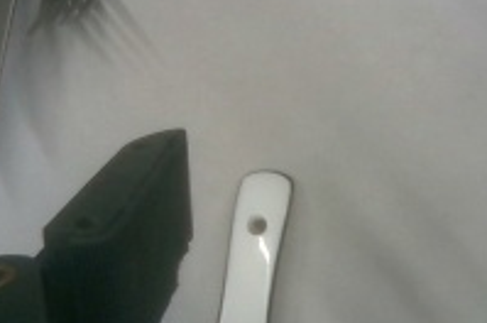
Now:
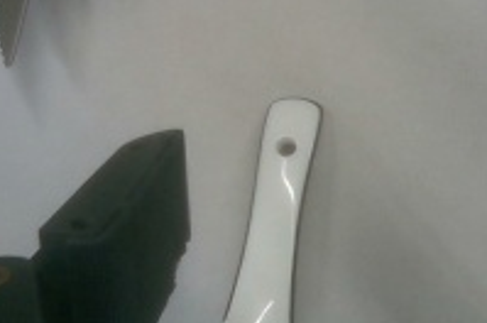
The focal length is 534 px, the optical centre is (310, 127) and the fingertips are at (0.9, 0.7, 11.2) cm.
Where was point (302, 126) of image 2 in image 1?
[273, 201]
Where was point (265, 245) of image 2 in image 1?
[237, 322]
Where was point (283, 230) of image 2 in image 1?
[256, 306]
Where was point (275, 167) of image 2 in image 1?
[246, 245]
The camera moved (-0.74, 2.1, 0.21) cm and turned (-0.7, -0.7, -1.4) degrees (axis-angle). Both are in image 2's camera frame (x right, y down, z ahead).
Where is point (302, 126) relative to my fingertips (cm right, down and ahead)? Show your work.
Match in image 1: (273, 201)
Lens distortion: small
Without the rotation = (273, 201) rotated by (0.7, 0.7, 1.4) degrees = (278, 193)
Parallax in y = 193 - 126 = 67 px
Pixels from centre = 193 - 127 = 66 px
Depth = (focal length * move down - pixels from centre * move ahead) / parallax = (534 * 2.1 - 66 * 0.21) / 67 = (1121.4 - 13.86) / 67 = 1107.54 / 67 = 16.5 cm
Right of the camera = (x - centre x) * depth / focal length = (302 - 310) * 16.5 / 534 = -0.2 cm
Down from the camera = (y - centre y) * depth / focal length = (126 - 127) * 16.5 / 534 = 0.0 cm
Offset = (right, down, depth) - fingertips = (-0.2, 0.0, 16.5) - (0.9, 0.7, 11.2) = (-1.1, -0.7, 5.3) cm
Between the fingers? no
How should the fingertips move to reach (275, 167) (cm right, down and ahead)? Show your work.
Match in image 1: (246, 245)
Lens distortion: small
Without the rotation = (246, 245) rotated by (0.7, 0.7, 1.4) degrees = (250, 237)
Parallax in y = 237 - 167 = 70 px
Pixels from centre = 237 - 127 = 110 px
Depth = (focal length * move down - pixels from centre * move ahead) / parallax = (534 * 2.1 - 110 * 0.21) / 70 = (1121.4 - 23.1) / 70 = 1098.3 / 70 = 15.7 cm
Right of the camera = (x - centre x) * depth / focal length = (275 - 310) * 15.7 / 534 = -1.0 cm
Down from the camera = (y - centre y) * depth / focal length = (167 - 127) * 15.7 / 534 = 1.2 cm
Offset = (right, down, depth) - fingertips = (-1.0, 1.2, 15.7) - (0.9, 0.7, 11.2) = (-1.9, 0.5, 4.5) cm
Between the fingers? no
